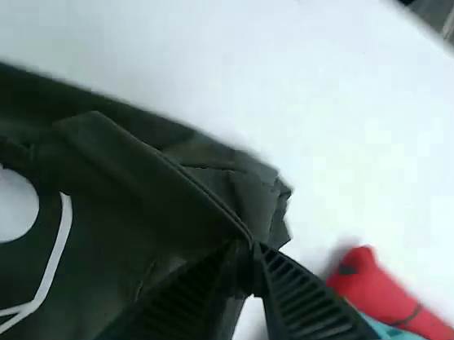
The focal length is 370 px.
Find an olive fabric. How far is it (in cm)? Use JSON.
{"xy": [71, 139], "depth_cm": 18.7}
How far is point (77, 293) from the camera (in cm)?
18.8
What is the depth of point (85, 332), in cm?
18.6
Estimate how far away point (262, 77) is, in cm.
23.2
